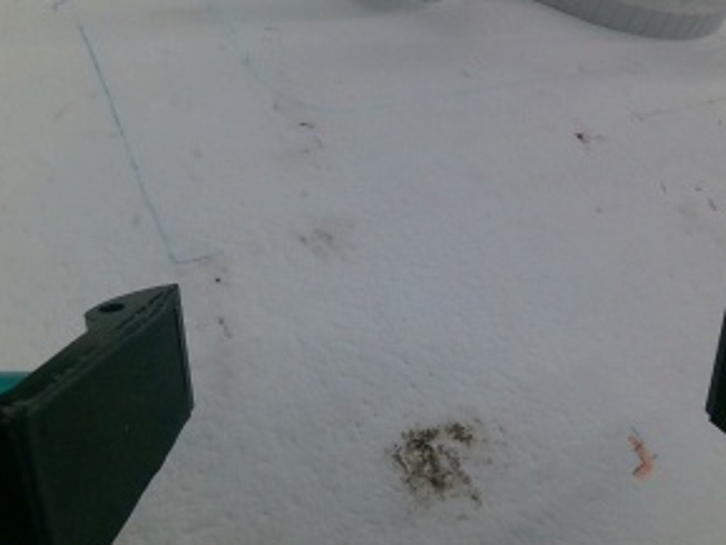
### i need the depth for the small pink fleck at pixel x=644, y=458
around 14.0 centimeters

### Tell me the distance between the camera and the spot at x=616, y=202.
around 20.4 centimeters

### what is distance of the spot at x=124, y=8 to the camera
around 23.2 centimeters

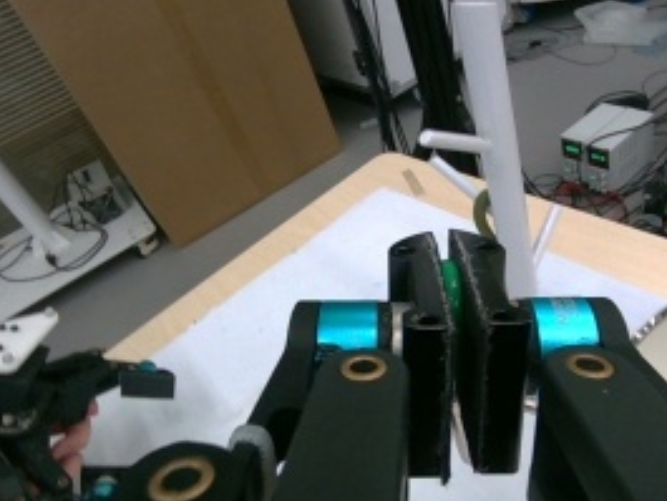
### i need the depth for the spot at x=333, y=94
around 255.6 centimeters

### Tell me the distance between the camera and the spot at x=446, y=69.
around 131.9 centimeters

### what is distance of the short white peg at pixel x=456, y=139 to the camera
around 26.0 centimeters

